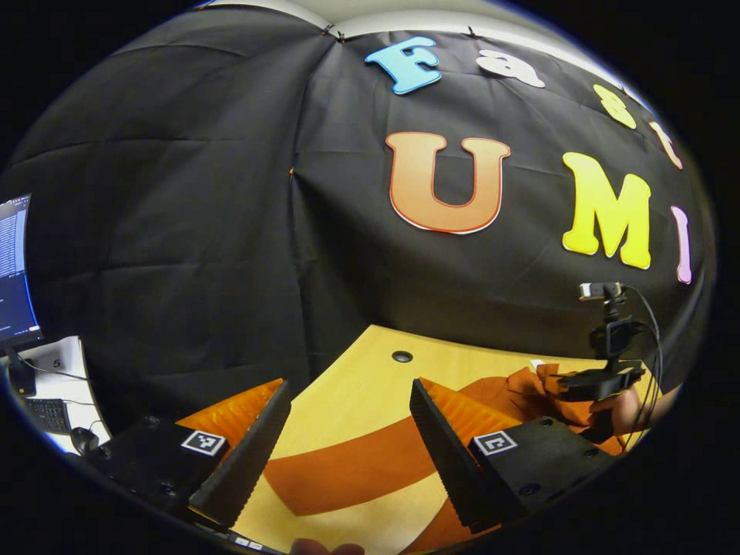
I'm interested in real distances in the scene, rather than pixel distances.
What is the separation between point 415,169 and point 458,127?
206 mm

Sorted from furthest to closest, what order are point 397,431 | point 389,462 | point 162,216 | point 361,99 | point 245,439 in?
point 361,99 → point 162,216 → point 397,431 → point 389,462 → point 245,439

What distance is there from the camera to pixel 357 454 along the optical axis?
28.3 centimetres

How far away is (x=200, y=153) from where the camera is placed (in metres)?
0.491

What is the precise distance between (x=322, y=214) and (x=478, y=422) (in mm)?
703

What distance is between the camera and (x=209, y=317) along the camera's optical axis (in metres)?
0.589

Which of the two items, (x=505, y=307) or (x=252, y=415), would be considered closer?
(x=252, y=415)

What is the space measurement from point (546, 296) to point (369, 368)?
518 mm

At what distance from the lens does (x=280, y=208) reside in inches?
26.46

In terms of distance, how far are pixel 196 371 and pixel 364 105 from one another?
108.2 centimetres

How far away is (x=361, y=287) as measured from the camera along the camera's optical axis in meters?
0.756

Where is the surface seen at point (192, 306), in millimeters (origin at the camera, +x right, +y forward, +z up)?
(-496, 556, -90)

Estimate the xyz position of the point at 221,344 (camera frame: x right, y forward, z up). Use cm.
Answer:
(-43.9, 61.3, -22.4)

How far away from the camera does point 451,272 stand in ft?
2.040

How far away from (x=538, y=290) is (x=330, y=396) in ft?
1.936

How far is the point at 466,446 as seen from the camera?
0.229 feet

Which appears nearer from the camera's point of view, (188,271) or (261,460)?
(261,460)

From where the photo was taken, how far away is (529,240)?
531 millimetres

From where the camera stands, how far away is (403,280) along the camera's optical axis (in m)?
0.687

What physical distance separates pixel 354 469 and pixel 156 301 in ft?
2.176

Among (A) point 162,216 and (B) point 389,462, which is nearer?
(B) point 389,462

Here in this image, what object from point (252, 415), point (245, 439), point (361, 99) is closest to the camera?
point (245, 439)

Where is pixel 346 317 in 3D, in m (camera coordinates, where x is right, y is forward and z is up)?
(-0.077, 0.802, -0.152)
